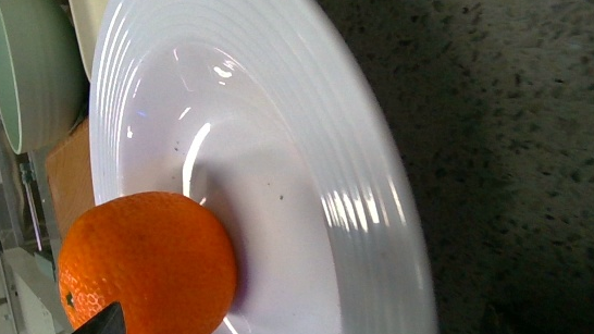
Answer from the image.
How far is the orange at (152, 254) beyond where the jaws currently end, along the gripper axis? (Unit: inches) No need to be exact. 2
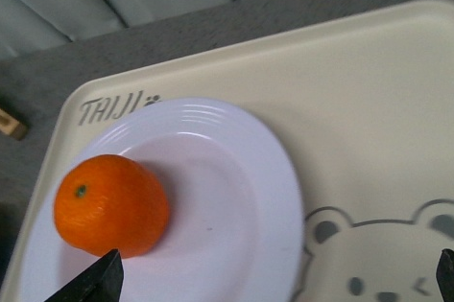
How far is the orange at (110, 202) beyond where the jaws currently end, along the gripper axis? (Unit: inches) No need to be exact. 5
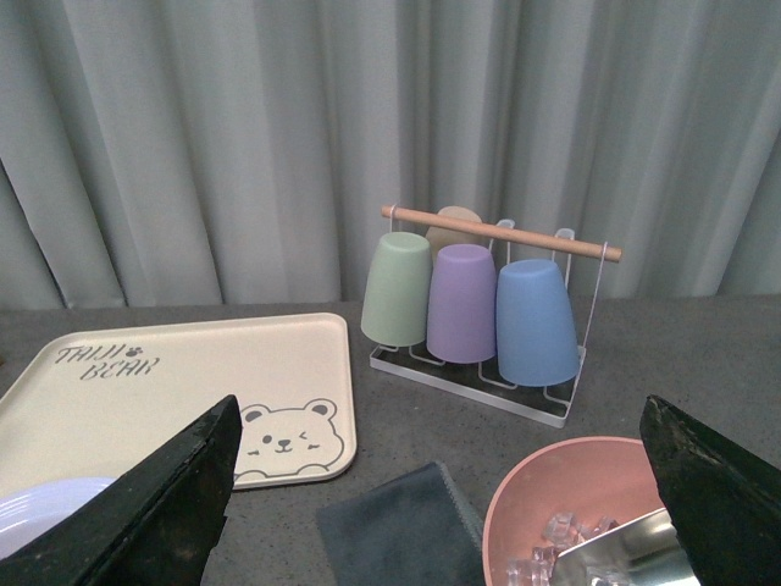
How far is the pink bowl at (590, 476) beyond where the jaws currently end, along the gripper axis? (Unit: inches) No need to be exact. 7
